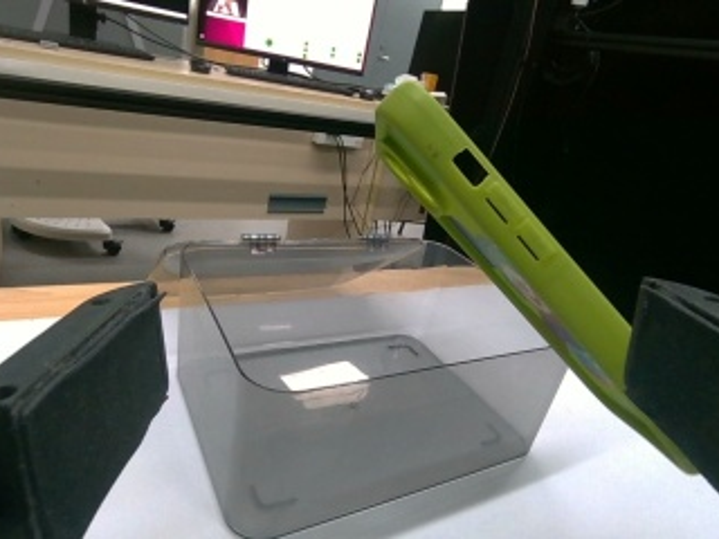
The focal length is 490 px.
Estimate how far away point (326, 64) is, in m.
1.766
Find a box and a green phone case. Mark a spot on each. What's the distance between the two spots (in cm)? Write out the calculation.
Box: pixel (338, 398), depth: about 22.6 cm
Green phone case: pixel (432, 156), depth: about 14.5 cm
Difference in the image plane: about 9.8 cm
Depth difference = 22.6 - 14.5 = 8.1 cm
Total distance = sqrt(difference in the image plane^2 + depth difference^2) = sqrt(9.8^2 + 8.1^2) = 12.7 cm
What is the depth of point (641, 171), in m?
1.278
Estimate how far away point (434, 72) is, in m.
2.008
